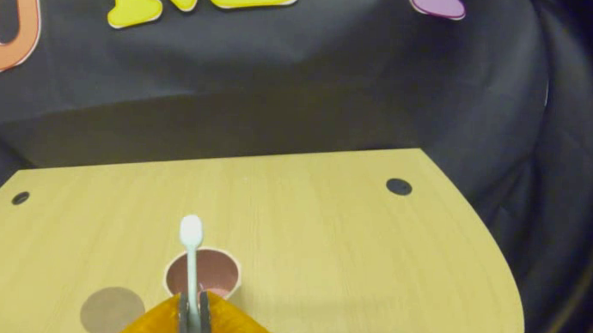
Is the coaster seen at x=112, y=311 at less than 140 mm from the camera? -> Nope
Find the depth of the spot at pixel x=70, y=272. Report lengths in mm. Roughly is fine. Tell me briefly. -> Looks like 281 mm.
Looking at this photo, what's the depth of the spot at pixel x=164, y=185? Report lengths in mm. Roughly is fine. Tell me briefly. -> Estimated at 494 mm.
